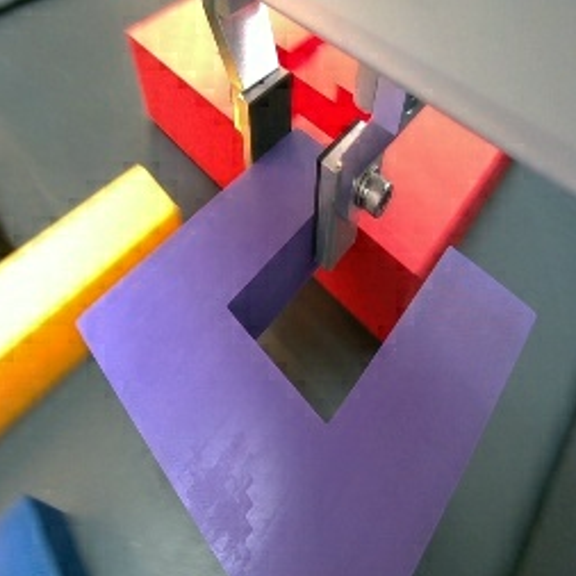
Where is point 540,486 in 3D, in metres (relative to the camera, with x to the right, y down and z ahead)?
(0.121, 0.071, 0.170)

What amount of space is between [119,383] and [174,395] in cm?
1.7

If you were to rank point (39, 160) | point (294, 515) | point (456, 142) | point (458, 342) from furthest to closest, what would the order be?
point (39, 160) > point (456, 142) > point (458, 342) > point (294, 515)

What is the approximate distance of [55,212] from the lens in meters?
0.239

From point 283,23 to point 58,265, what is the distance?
0.625ft

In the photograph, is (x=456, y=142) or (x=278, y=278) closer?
(x=278, y=278)

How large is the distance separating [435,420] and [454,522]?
0.280 ft

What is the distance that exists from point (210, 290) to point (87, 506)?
10.7 cm

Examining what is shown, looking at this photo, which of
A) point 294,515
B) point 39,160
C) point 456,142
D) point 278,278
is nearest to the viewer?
point 294,515

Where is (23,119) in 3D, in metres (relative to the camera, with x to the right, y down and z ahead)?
(-0.216, -0.103, 0.283)

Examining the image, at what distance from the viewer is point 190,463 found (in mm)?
96

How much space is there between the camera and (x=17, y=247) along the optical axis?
0.738ft

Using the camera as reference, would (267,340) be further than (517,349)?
Yes

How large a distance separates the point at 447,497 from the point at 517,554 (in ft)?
0.328

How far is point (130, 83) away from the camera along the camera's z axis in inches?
12.17

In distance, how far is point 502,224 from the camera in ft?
0.802

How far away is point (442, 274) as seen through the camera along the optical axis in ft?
0.421

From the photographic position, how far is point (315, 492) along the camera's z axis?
9.3 cm

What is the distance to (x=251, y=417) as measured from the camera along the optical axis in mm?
102

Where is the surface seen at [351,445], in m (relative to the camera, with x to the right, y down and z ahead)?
(0.018, 0.033, 0.099)

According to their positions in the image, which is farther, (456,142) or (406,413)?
(456,142)

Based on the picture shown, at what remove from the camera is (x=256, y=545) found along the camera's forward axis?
0.088 m
